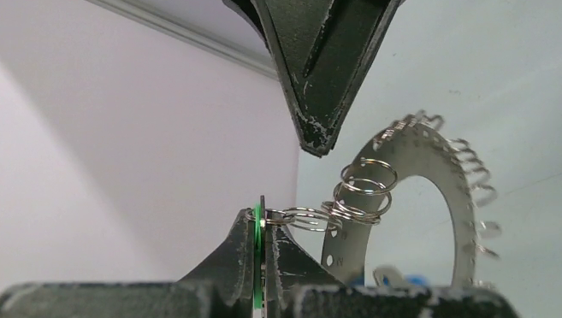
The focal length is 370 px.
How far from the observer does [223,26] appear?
34.22 inches

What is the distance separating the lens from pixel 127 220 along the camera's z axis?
2.168 feet

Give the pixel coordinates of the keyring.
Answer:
[462,223]

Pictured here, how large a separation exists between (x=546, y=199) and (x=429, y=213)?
0.470 feet

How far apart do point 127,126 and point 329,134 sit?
66.1cm

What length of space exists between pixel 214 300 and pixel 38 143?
28.98 inches

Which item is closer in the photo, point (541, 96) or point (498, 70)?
point (541, 96)

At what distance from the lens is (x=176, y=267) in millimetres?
670

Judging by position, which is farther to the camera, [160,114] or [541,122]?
[160,114]

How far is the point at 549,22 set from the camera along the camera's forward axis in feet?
1.439

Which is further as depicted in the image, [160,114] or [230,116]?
[230,116]

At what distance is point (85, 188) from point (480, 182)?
2.050 ft

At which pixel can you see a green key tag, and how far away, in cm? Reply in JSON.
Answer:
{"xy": [257, 257], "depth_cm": 9.4}

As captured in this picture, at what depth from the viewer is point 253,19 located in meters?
0.219

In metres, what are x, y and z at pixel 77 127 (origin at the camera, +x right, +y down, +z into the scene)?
(-0.385, -0.059, 0.680)

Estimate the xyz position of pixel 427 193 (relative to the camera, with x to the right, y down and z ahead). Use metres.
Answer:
(0.202, 0.048, 0.516)

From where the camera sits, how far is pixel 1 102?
63.3cm

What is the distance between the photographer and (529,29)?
459 millimetres

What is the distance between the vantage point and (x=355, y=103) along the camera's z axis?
0.748 metres
